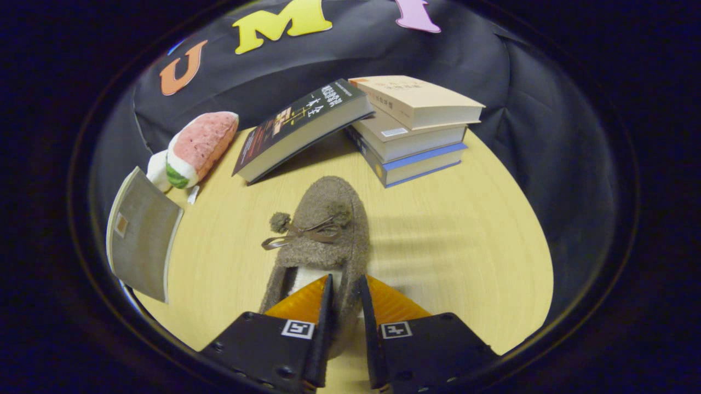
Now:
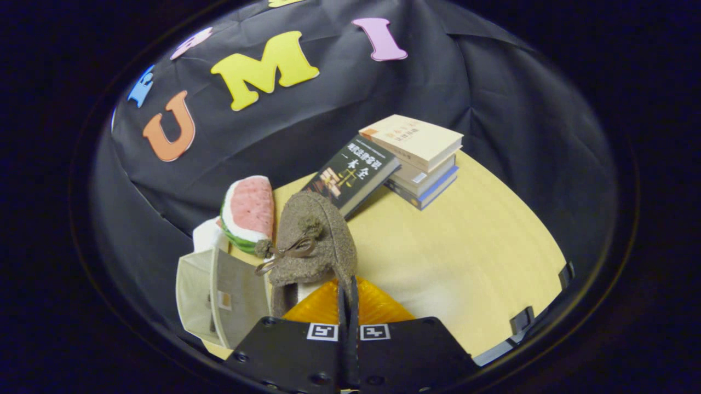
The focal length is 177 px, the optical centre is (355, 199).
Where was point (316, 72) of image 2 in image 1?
[329, 26]
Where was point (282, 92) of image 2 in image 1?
[288, 40]
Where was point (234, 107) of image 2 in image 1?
[237, 51]
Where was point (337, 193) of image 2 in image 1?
[276, 132]
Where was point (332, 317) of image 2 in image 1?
on the gripper
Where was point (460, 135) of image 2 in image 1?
[477, 104]
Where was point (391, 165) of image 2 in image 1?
[356, 106]
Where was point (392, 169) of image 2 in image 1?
[358, 113]
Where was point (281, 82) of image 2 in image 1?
[289, 31]
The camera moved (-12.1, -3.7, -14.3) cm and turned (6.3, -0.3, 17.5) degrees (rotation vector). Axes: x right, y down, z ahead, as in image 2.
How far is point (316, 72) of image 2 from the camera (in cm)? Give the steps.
Same point in image 1: (329, 26)
Lens distortion: too large to triangulate
Depth by eye ≈ 45.2 cm
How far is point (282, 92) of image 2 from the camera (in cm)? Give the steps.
Same point in image 1: (288, 40)
Lens distortion: too large to triangulate
Depth by eye ≈ 47.3 cm
